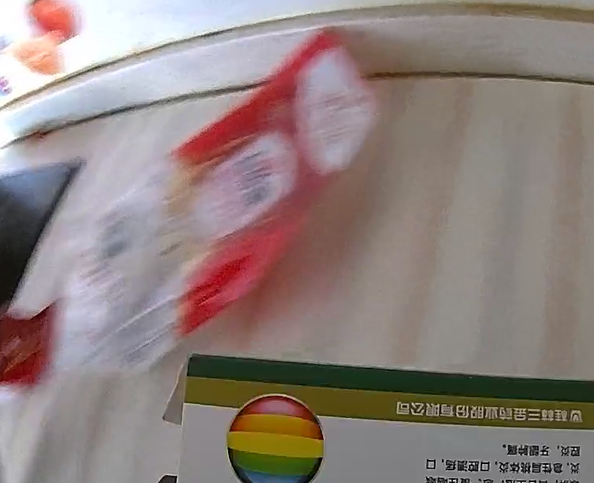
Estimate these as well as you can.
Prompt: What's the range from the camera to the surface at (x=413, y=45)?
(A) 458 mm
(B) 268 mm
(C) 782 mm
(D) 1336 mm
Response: B

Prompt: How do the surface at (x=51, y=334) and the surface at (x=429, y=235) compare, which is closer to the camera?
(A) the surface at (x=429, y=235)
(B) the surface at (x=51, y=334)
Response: A

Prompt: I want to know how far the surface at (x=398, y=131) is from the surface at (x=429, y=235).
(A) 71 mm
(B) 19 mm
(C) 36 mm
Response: A

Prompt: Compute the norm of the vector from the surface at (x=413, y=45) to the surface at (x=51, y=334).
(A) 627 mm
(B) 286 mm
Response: B

